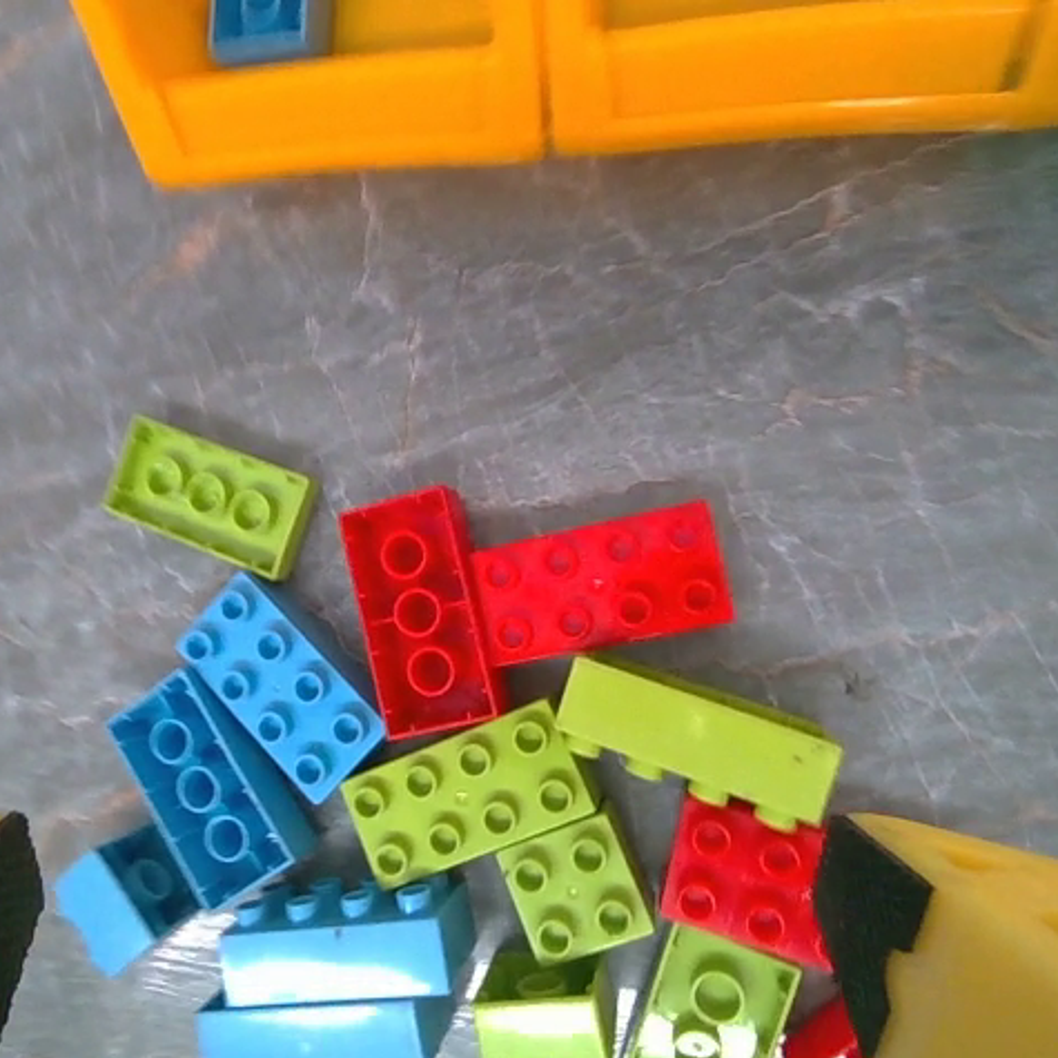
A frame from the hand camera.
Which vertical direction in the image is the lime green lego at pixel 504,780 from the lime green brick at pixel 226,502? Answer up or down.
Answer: down
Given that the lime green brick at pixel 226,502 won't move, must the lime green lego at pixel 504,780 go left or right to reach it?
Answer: left
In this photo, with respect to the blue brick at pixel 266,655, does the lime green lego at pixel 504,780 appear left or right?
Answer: right
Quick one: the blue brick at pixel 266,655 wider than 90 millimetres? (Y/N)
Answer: N
